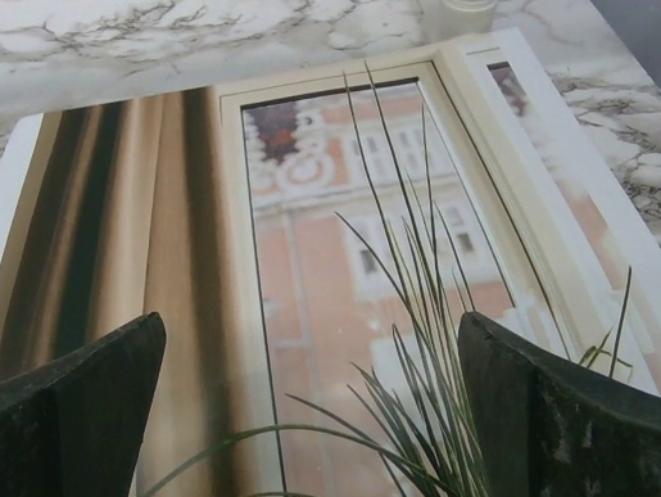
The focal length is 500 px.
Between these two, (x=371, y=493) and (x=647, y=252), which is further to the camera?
(x=647, y=252)

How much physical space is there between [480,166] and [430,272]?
0.067 metres

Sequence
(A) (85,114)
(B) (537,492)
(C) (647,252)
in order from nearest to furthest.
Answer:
(B) (537,492), (C) (647,252), (A) (85,114)

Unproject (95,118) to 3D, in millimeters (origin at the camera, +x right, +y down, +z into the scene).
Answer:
(-132, -73, 282)

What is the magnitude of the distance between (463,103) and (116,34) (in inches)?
10.12

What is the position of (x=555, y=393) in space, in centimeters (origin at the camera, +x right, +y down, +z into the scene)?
(3.9, 2.5, 8.6)

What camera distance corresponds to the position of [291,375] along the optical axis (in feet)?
0.614

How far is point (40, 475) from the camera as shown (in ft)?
0.282

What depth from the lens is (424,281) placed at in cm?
20.7

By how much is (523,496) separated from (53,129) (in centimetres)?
28.8

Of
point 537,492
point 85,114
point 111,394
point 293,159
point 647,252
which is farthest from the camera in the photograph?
point 85,114

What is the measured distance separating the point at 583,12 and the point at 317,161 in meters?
0.266

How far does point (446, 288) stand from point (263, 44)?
0.777 feet

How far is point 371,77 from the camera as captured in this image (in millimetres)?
287

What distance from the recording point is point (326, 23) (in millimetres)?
368

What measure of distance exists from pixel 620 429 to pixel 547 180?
0.189m

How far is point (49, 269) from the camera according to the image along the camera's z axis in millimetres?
217

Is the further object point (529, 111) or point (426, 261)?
point (529, 111)

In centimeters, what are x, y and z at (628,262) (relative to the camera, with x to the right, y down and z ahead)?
(12.5, 0.6, 20.9)

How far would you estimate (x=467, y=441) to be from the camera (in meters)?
0.175

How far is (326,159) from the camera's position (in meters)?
0.249

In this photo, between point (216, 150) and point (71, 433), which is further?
point (216, 150)

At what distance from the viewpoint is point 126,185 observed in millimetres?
246
